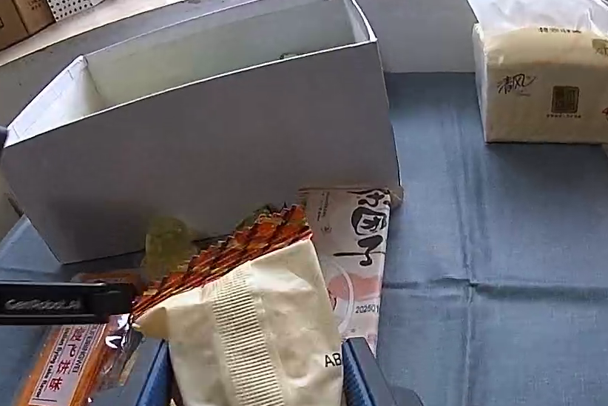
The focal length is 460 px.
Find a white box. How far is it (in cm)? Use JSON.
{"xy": [200, 121], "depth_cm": 27.9}
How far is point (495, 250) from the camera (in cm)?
25.4
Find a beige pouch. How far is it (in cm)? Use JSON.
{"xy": [253, 338], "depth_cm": 11.4}
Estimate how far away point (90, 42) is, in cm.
55.8
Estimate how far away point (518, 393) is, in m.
0.186
